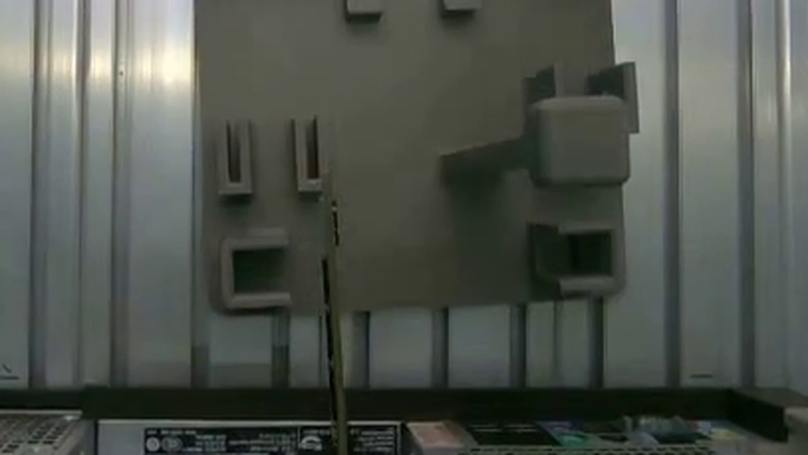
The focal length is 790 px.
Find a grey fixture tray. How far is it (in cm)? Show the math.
Location: (405, 24)
Edges: (200, 97), (634, 79)
Apparent span = √((634 − 200)² + (97 − 79)²) = 434 px
True span ≈ 20.3 cm
Distance = focal length × true span / apparent span = 790 × 20.3 / 434 = 37.0 cm
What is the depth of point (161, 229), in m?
0.387
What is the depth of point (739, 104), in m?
0.401
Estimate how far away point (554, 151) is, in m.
0.251
